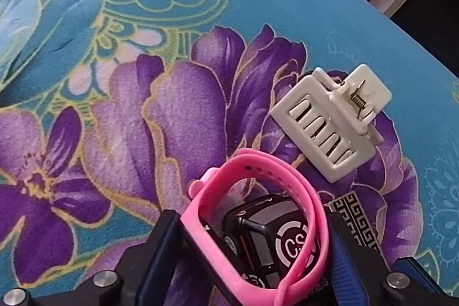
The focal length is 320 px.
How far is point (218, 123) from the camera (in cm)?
15.5
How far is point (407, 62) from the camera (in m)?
0.240
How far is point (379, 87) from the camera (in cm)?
14.6
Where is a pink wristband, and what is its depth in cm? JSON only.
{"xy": [246, 164], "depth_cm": 13.0}
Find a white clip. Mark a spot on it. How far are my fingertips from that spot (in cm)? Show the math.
Where the fingertips would meet: pixel (247, 216), depth ≈ 13.1 cm
White clip: pixel (327, 117), depth ≈ 15.6 cm
Forward = object depth − fingertip depth = 15.6 − 13.1 = 2.5 cm
Right of the fingertips ≈ 4.0 cm
Down from the fingertips ≈ -4.3 cm
Distance = √(forward² + right² + down²) = √(2.5² + 4.0² + (-4.3)²) = 6.4 cm
